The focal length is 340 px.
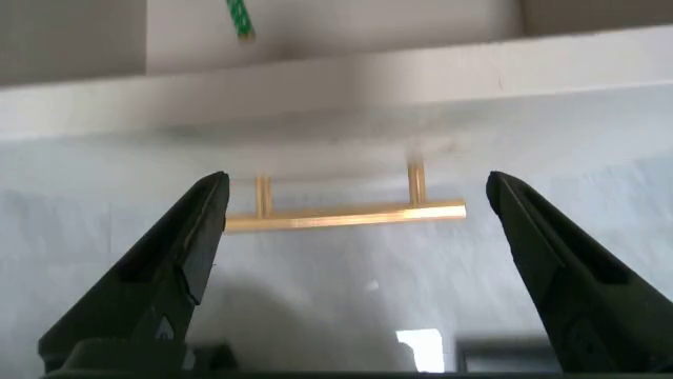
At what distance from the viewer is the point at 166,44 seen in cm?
31.8
